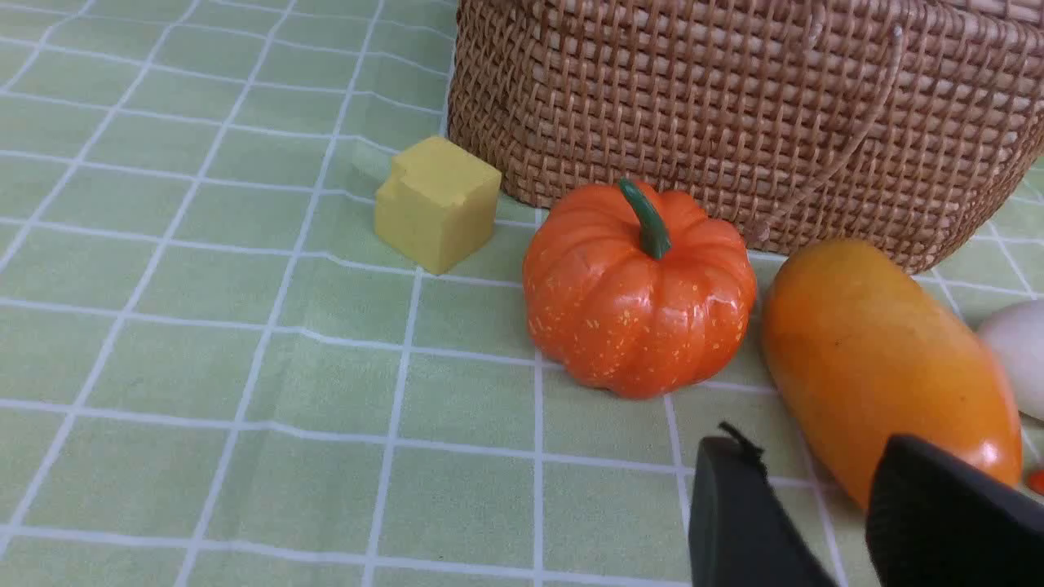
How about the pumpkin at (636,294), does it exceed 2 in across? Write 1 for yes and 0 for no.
1
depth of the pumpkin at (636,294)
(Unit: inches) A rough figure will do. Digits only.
9
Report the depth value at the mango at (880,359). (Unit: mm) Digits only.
231
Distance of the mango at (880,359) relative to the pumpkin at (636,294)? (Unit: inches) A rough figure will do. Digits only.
3
